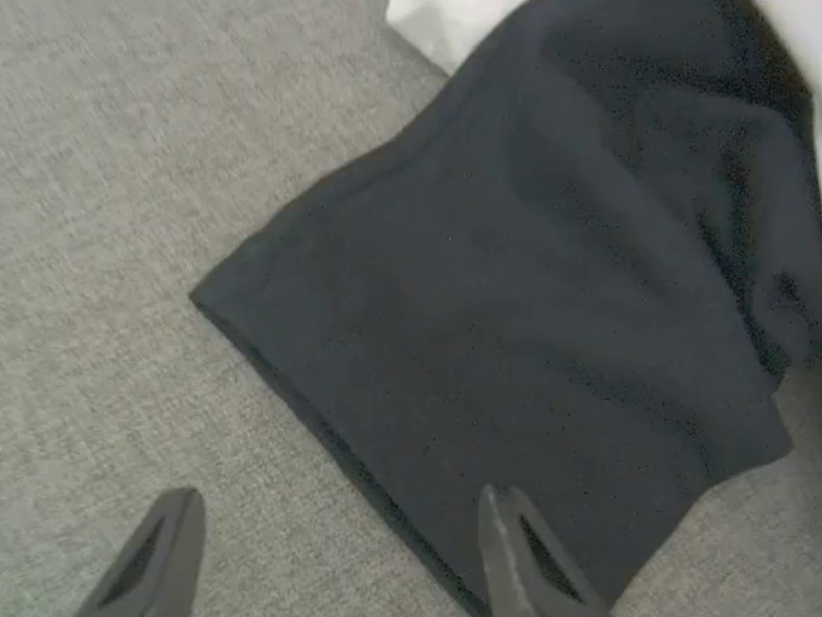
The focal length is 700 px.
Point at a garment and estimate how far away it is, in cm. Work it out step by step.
Location: (521, 307)
Opposite edges: (433, 102), (750, 467)
Apparent size = √((750 − 433)² + (467 − 102)²) = 483 px
Physical size ≈ 11.1 cm
Distance from the camera = focal length × physical size / apparent size = 700 × 11.1 / 483 = 16.1 cm
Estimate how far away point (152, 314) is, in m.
0.150
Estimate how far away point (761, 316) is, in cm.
14.6
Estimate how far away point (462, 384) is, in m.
0.148
